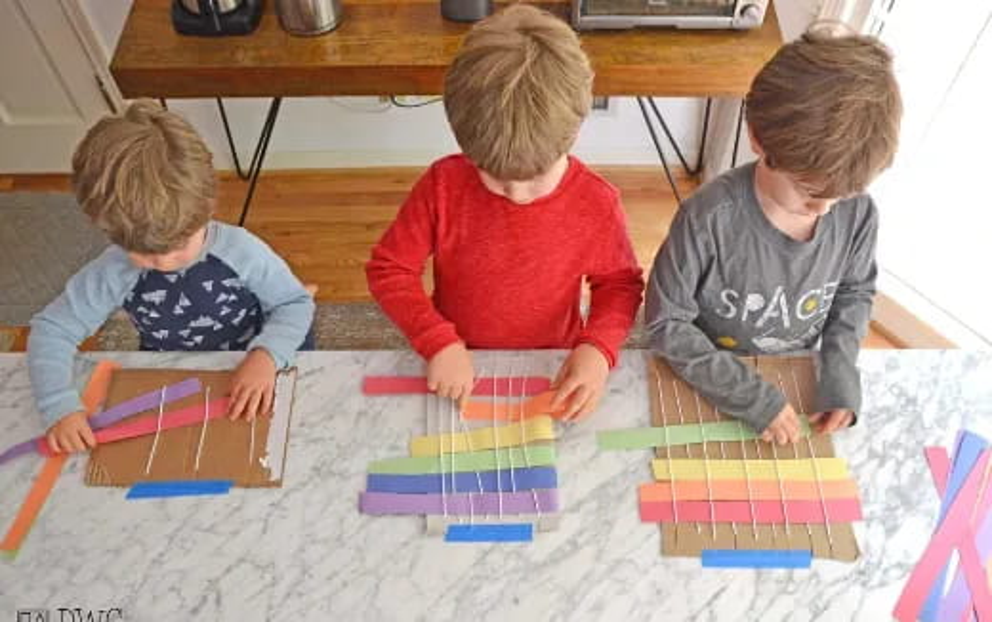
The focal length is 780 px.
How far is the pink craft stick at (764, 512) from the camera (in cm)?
95.2
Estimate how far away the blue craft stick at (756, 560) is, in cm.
91.4
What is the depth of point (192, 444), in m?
1.014
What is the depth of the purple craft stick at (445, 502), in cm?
96.7
